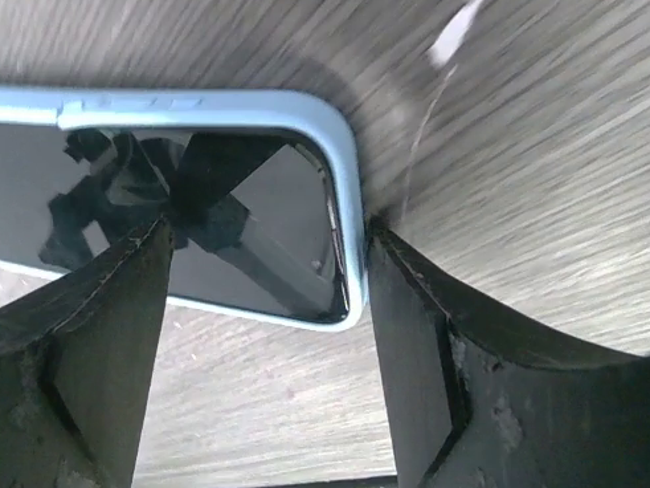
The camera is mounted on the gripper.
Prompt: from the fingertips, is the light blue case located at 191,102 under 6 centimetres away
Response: Yes

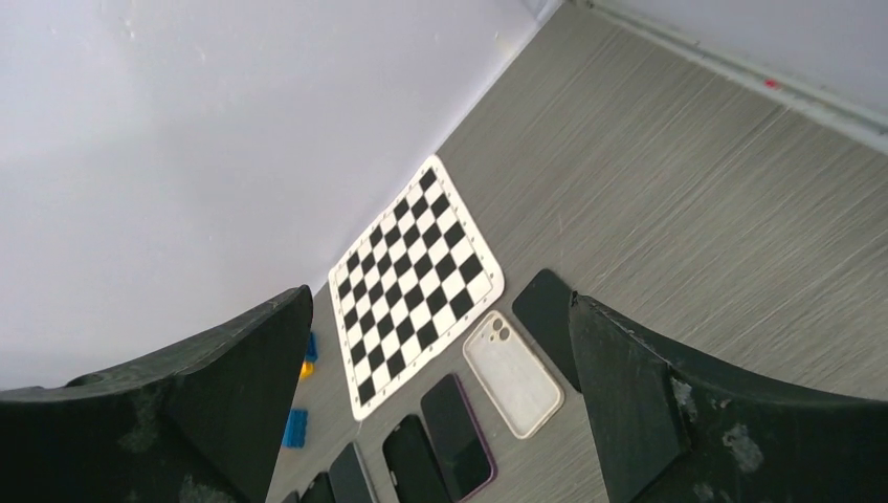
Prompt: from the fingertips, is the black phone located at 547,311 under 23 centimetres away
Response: No

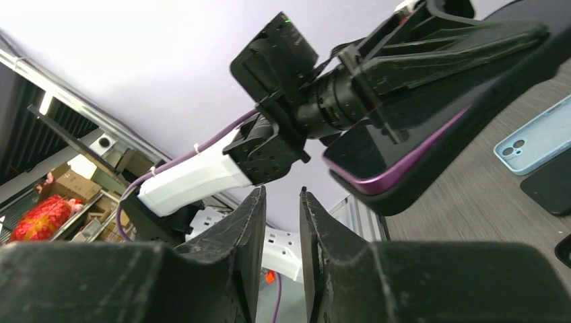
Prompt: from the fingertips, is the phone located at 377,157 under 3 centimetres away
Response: No

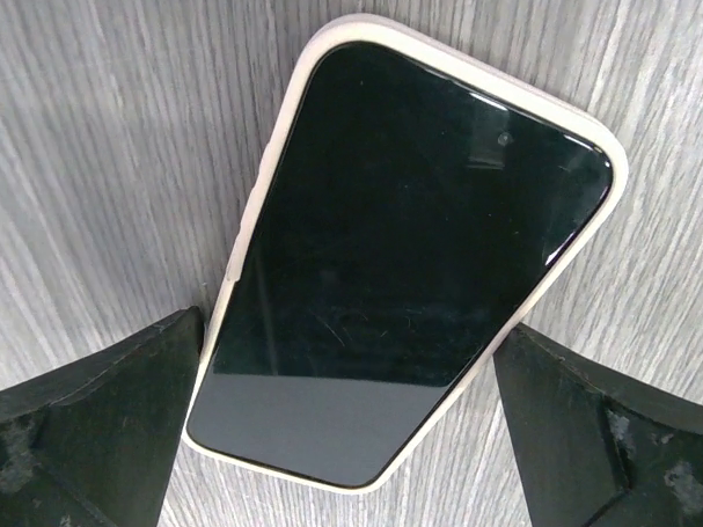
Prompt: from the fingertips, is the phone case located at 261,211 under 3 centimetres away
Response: No

